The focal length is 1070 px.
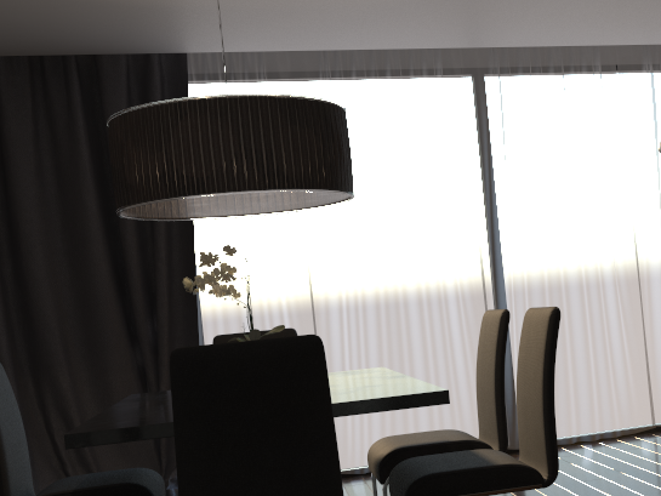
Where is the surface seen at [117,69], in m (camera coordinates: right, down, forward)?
(-1.15, -0.98, 6.25)

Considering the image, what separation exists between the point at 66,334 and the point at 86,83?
1400 mm

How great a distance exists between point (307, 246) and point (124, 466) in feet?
5.37

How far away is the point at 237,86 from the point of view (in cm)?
657

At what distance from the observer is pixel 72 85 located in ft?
20.4

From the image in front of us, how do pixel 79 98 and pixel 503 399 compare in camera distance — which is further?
pixel 79 98

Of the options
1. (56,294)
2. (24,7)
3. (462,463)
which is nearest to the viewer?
(462,463)

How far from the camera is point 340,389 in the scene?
11.6 ft

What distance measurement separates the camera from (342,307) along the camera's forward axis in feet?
21.5

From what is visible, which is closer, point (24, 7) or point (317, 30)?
point (24, 7)

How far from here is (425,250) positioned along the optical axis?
6744 mm

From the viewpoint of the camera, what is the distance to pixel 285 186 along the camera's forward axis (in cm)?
347

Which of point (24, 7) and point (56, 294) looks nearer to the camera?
point (24, 7)

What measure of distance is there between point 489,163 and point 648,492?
265 centimetres

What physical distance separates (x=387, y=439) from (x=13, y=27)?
2727 millimetres

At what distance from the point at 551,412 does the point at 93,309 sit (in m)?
3.49

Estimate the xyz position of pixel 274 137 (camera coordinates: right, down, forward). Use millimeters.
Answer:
(-167, -346, 3471)

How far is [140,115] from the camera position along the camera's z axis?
3534mm

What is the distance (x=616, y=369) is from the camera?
22.6 feet

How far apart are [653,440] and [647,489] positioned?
161cm

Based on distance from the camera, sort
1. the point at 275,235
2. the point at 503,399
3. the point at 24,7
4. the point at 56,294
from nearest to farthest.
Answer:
the point at 503,399 → the point at 24,7 → the point at 56,294 → the point at 275,235

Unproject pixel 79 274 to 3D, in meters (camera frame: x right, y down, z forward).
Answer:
(-1.36, 0.16, 6.21)

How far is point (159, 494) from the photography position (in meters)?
4.04
